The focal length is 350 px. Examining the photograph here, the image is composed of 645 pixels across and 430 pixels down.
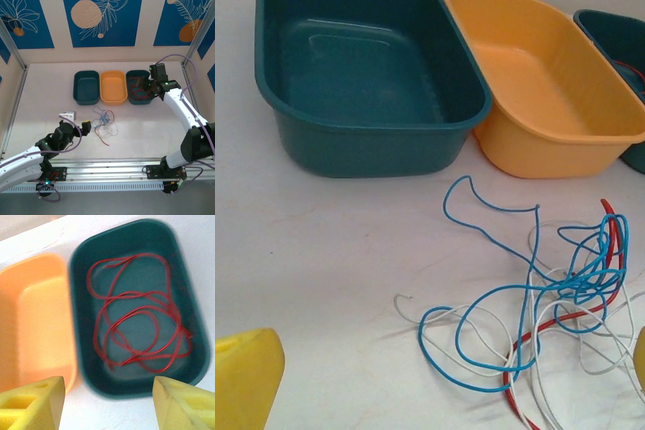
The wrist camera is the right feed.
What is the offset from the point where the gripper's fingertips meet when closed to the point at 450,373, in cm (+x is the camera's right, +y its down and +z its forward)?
(0.5, 5.9, 11.5)

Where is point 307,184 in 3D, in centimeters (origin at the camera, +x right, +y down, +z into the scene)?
(-9.0, -2.2, 26.4)

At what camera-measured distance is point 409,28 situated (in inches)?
15.49

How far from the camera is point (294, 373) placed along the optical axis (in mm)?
191

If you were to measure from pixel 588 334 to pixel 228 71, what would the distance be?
1.188ft

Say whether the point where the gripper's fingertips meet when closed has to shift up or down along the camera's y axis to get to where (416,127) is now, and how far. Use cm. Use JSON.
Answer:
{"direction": "up", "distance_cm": 9.1}

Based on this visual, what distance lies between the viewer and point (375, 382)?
0.646 feet

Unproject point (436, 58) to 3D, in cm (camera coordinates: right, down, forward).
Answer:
(0.7, -15.7, 35.2)

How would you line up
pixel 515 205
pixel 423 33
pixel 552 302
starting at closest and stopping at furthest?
pixel 552 302 < pixel 515 205 < pixel 423 33

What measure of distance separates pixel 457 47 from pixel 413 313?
9.15 inches

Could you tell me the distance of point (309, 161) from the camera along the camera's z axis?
0.826 ft

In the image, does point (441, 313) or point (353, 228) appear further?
point (353, 228)

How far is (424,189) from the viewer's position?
0.940 ft

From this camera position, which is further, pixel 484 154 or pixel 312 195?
pixel 484 154

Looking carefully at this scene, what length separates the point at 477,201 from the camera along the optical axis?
291 millimetres

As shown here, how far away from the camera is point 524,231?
0.28 m

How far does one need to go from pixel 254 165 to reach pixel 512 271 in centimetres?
20.5

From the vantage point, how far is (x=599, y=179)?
1.131 ft

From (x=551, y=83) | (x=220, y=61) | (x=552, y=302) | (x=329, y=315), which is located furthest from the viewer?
(x=551, y=83)

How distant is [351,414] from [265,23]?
10.46 inches

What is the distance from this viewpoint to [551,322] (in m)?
0.24

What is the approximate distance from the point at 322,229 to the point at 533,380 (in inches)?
6.66

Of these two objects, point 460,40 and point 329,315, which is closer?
point 329,315

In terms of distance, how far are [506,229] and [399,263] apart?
93mm

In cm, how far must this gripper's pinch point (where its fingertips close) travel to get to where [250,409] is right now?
5.1

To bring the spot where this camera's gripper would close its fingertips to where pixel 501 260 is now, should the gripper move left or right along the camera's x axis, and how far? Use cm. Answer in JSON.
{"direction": "right", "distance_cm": 4.7}

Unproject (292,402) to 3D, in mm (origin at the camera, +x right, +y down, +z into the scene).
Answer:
(-70, 96, 184)
